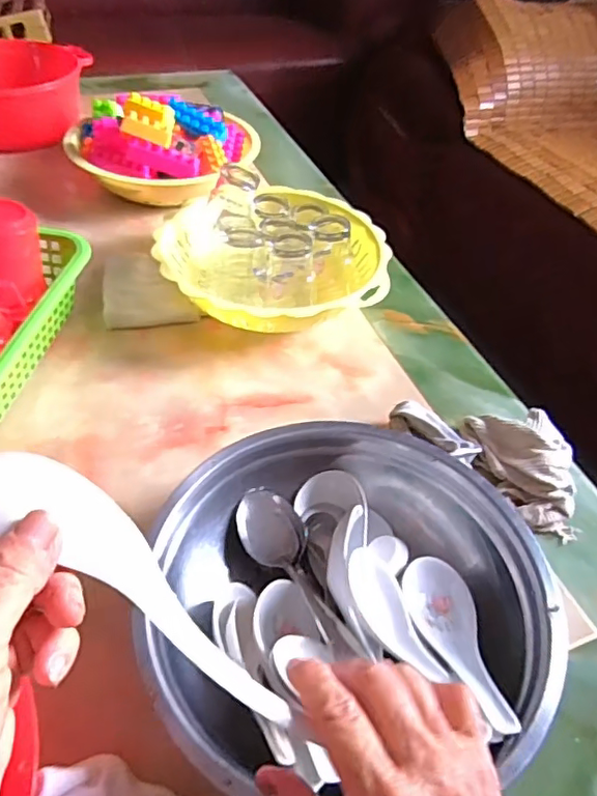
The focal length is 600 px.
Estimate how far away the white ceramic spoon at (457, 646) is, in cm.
38.7
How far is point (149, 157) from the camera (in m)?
0.750
